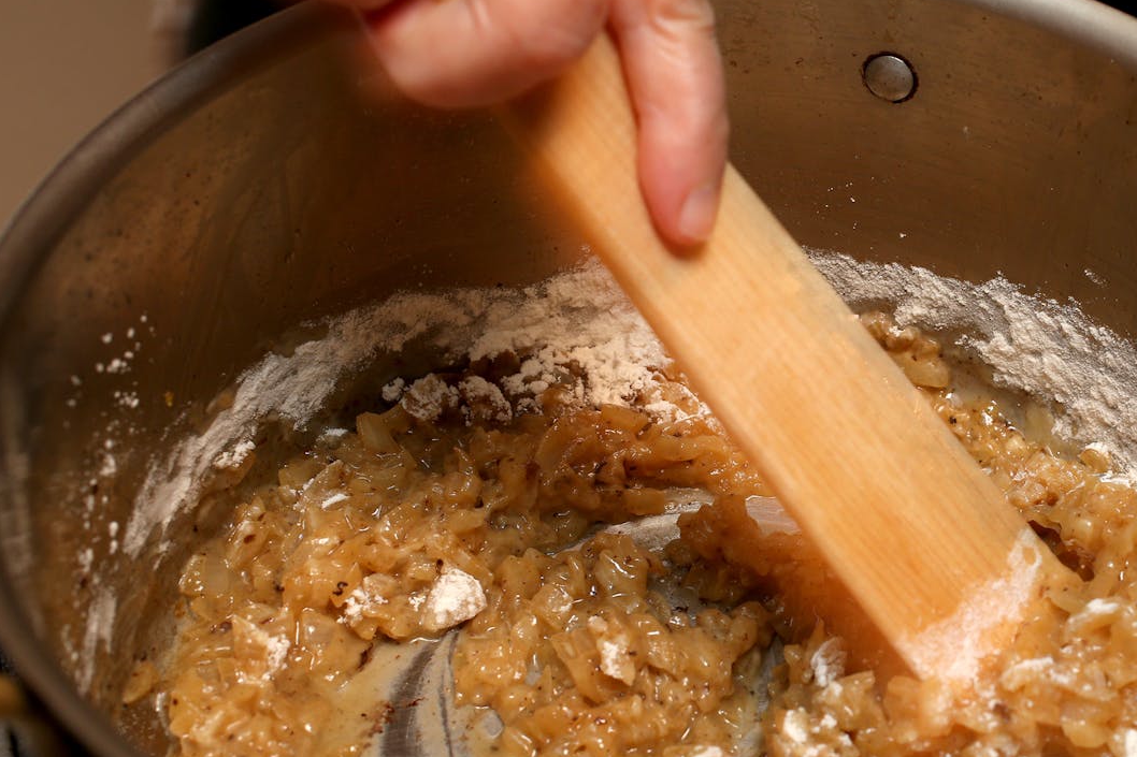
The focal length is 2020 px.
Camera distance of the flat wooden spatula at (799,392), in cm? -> 48
